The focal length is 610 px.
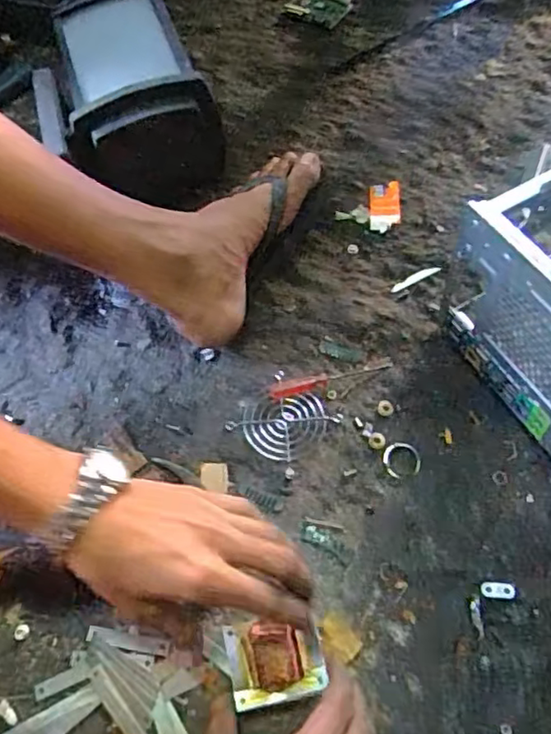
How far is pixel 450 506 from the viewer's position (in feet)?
1.754

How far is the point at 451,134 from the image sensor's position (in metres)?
0.721

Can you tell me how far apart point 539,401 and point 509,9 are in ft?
2.037

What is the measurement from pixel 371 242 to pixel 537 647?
0.401 meters

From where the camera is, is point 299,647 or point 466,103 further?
point 466,103

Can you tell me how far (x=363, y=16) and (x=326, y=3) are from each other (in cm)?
5.6

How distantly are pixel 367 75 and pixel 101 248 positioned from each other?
0.478 m

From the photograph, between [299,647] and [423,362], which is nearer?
[299,647]

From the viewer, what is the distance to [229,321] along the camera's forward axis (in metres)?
0.569

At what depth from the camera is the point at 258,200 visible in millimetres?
591

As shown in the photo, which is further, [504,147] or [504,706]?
[504,147]

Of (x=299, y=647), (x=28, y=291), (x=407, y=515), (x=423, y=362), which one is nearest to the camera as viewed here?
(x=299, y=647)

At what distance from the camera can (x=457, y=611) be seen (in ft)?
1.621

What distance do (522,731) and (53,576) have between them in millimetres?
367

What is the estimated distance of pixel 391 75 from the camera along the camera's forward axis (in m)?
0.779

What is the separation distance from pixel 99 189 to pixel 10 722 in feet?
1.377

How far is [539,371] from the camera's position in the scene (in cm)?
49.0

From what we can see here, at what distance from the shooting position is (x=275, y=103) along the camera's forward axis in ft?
2.523

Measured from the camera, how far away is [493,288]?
1.568ft

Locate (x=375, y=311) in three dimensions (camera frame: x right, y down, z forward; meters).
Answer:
(0.101, -0.057, 0.621)

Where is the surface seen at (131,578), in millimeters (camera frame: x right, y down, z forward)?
(-85, 124, 373)

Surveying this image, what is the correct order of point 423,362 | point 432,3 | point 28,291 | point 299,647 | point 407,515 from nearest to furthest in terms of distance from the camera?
point 299,647
point 407,515
point 423,362
point 28,291
point 432,3

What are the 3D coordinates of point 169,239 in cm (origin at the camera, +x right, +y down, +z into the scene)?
(-9.4, -11.3, 53.3)
